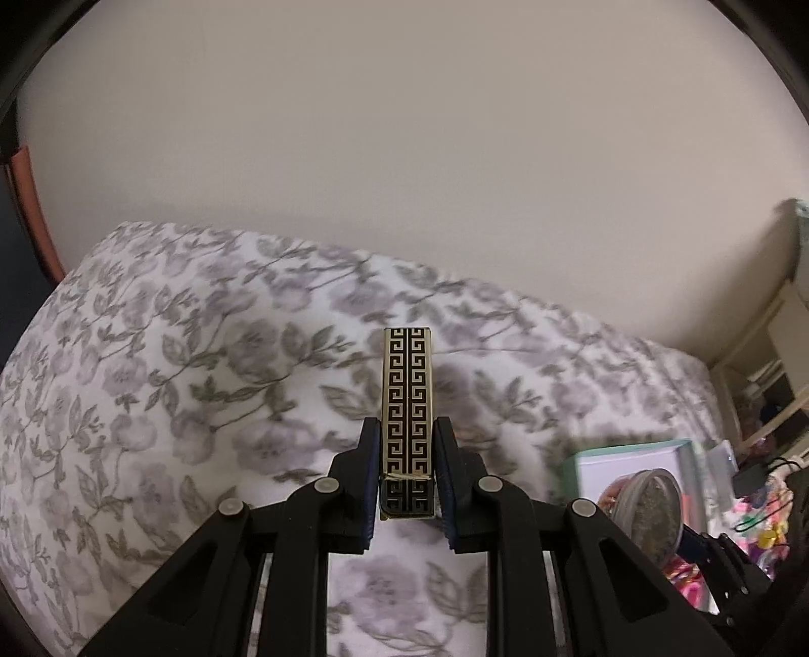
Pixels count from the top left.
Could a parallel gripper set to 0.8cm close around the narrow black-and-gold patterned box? No
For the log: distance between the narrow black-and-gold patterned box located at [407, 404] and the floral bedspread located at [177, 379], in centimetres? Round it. 27
